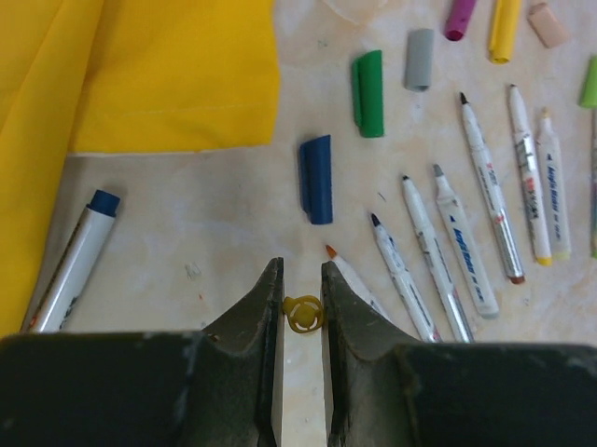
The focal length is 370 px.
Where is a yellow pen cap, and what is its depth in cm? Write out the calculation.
Location: (502, 34)
Edge pixels: (491, 29), (515, 33)
Size in the image = √((515 - 491)² + (33 - 29)²) = 24 px
True size ≈ 1.4 cm
Depth = focal length × true size / size in the image = 370 × 1.4 / 24 = 21.6 cm
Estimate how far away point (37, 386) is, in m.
0.032
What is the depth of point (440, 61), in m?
0.209
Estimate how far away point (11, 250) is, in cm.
11.3
